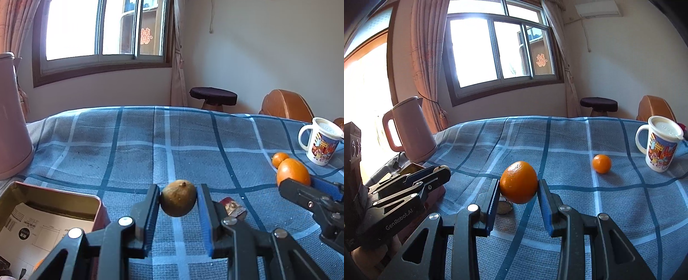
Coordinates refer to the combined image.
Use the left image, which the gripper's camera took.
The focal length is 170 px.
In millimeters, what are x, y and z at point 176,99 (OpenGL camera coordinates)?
(63, 576, -2370)

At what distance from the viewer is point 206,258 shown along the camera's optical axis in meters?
0.136

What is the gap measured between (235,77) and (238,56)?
318 mm

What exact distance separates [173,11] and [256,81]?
4.865ft

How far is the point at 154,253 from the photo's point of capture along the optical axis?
14.2 cm

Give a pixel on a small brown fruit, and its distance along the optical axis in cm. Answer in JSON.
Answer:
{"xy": [178, 198], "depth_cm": 10.9}

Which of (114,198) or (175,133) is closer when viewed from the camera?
(114,198)

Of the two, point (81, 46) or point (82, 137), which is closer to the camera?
point (82, 137)

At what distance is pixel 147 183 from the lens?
0.240m

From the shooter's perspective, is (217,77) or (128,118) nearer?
(128,118)

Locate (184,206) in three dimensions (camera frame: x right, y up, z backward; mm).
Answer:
(8, -45, -109)

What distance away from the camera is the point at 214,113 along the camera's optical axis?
0.381 metres

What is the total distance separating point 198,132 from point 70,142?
264 millimetres

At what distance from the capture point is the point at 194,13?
1995 millimetres

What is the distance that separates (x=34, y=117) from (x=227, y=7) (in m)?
2.588

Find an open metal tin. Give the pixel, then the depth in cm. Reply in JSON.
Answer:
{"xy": [94, 206], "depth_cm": 15.5}

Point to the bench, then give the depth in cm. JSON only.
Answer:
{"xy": [128, 150], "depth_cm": 29.3}

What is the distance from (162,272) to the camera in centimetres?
12.2

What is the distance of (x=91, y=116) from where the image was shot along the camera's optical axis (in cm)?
34.0

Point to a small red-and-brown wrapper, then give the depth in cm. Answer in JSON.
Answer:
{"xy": [233, 207], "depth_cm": 16.3}

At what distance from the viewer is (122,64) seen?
1.388m
